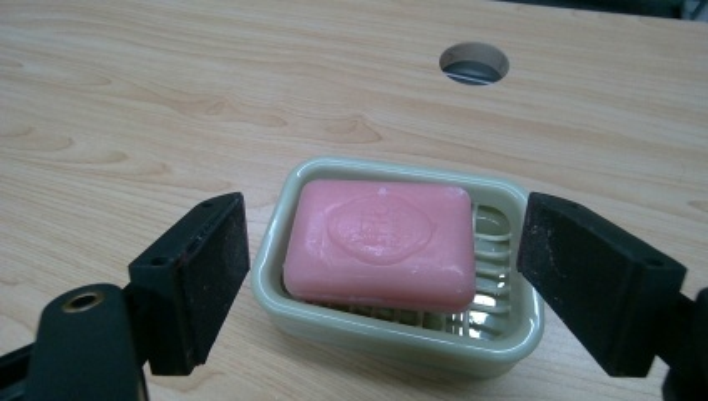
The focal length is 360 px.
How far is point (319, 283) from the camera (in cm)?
14.6
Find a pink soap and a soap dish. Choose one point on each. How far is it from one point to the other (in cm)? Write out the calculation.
Pink soap: pixel (381, 246), depth: about 14.7 cm
Soap dish: pixel (473, 343), depth: about 13.7 cm
Gap across the image: about 4.9 cm
Depth gap = 14.7 - 13.7 = 1.0 cm
Total distance = sqrt(gap across the image^2 + depth gap^2) = sqrt(4.9^2 + 1.0^2) = 5.0 cm
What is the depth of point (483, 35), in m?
0.284
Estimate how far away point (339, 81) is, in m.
0.269
